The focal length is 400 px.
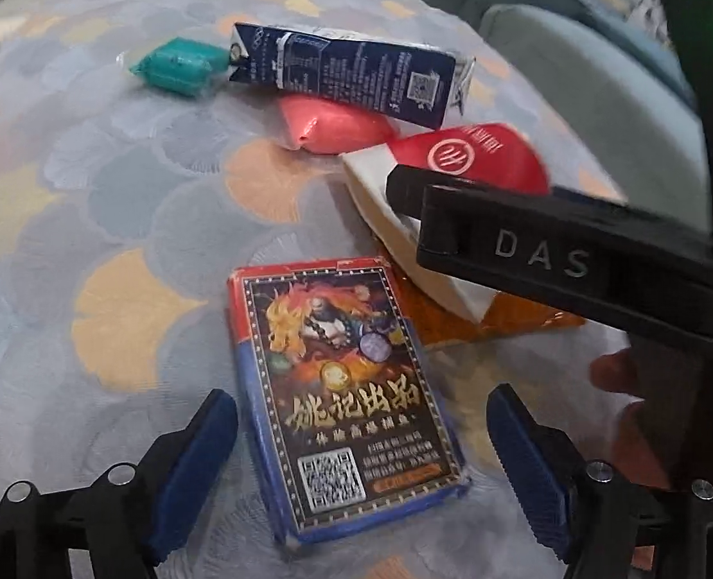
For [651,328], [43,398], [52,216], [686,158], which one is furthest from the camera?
[686,158]

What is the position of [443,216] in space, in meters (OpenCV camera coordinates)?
(0.019, -0.016, 0.084)

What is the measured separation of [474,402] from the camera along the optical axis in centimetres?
14.4

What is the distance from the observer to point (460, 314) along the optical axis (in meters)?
0.144

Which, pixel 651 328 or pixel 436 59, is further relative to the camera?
pixel 436 59

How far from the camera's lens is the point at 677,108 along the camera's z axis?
684 millimetres

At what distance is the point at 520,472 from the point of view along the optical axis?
0.087 metres

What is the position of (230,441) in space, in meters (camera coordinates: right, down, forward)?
(-0.037, 0.045, 0.107)

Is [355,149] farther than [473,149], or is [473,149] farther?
[355,149]

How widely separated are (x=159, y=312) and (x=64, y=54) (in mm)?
249

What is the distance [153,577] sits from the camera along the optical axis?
4.8 cm

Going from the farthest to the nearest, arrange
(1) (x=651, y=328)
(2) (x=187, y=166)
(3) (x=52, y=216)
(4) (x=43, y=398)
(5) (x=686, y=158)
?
(5) (x=686, y=158), (2) (x=187, y=166), (3) (x=52, y=216), (4) (x=43, y=398), (1) (x=651, y=328)

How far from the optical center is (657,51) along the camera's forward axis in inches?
31.90

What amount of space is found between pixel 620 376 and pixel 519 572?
3.19 inches

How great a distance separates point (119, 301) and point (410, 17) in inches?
17.81

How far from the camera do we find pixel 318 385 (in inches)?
4.43

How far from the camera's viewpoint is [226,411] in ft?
0.344

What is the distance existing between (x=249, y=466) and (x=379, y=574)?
0.054 meters

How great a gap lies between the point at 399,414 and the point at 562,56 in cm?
103.5

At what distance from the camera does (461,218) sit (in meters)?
0.083

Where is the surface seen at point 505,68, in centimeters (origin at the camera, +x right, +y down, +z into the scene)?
(17.2, -25.7, 38.4)

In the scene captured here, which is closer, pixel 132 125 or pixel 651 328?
pixel 651 328

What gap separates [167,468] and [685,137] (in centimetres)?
98.6
